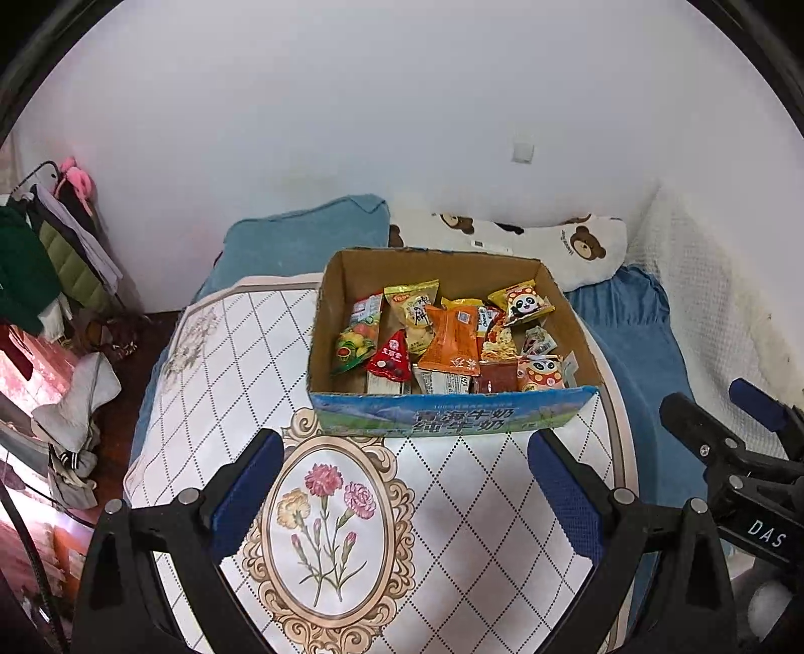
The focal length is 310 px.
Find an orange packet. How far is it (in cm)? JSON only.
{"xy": [453, 348], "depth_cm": 39.7}
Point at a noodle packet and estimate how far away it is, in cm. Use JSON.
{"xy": [356, 343], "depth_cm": 39.4}
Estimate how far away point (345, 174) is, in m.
1.063
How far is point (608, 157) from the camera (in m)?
0.912
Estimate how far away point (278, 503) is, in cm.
32.4
